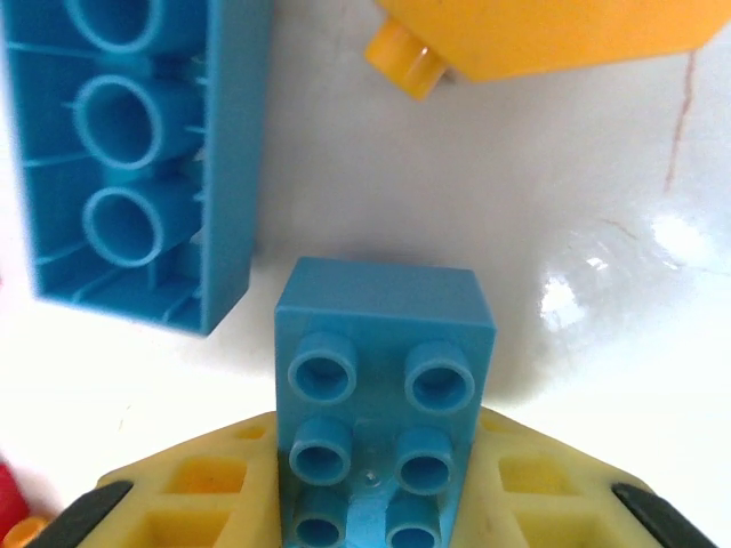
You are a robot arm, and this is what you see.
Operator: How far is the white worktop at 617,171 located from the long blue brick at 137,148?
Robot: 0.080 meters
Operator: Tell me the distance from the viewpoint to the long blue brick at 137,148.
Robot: 0.069 meters
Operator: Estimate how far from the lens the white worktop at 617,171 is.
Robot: 0.078 meters
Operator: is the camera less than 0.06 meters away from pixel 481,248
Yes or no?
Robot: no
